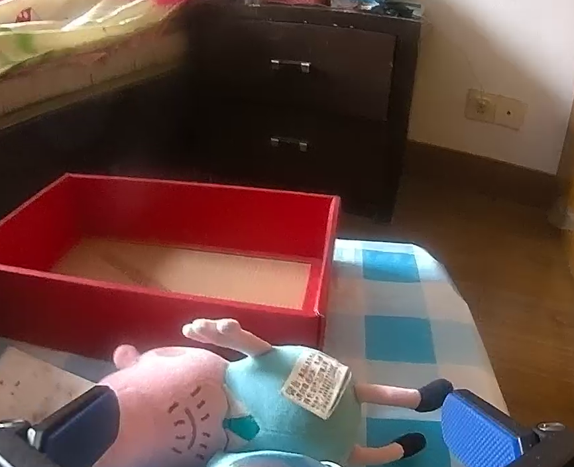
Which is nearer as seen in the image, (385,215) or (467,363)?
(467,363)

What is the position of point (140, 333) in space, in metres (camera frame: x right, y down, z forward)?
(-0.097, 0.065, 0.313)

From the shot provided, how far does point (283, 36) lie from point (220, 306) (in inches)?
35.61

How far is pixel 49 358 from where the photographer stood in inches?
12.95

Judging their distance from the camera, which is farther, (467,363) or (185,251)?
(185,251)

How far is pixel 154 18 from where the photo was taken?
0.966 metres

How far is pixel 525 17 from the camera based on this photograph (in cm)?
118.6

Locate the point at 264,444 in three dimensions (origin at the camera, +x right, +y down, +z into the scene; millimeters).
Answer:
(-11, 103, 226)

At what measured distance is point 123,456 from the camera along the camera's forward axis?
8.05 inches

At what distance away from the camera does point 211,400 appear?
23.2cm

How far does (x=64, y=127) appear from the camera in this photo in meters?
0.823

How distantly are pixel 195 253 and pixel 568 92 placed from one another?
4.099ft

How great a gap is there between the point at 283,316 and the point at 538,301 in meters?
0.839

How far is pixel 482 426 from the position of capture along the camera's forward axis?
0.101 metres

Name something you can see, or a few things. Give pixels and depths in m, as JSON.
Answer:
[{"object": "red box", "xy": [150, 297], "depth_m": 0.298}, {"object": "pink pig toy", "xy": [236, 414], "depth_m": 0.233}]

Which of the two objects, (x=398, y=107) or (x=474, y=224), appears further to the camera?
(x=474, y=224)

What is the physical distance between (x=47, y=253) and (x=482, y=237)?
3.365 ft

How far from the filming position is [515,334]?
829 millimetres
